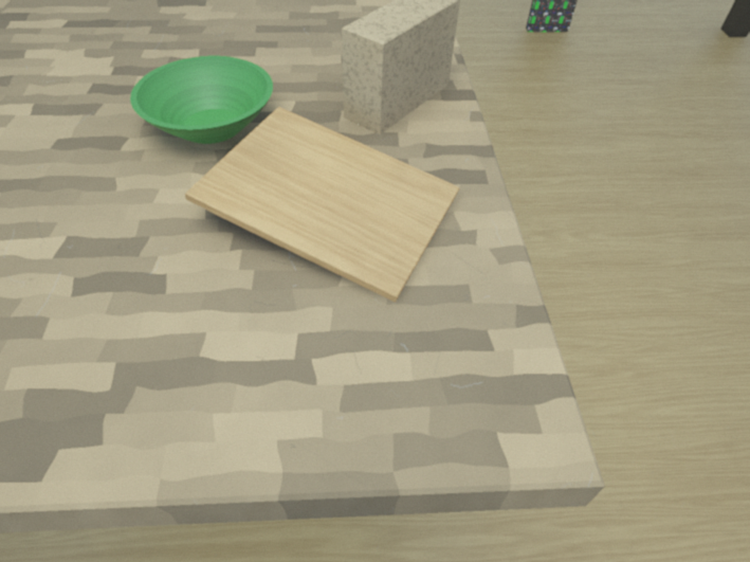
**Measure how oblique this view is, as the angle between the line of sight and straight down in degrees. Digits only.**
41

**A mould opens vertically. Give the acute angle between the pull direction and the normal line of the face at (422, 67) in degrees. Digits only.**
90

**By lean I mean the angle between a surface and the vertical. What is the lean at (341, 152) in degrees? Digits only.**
81

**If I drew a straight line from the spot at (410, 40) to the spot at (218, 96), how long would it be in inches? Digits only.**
6

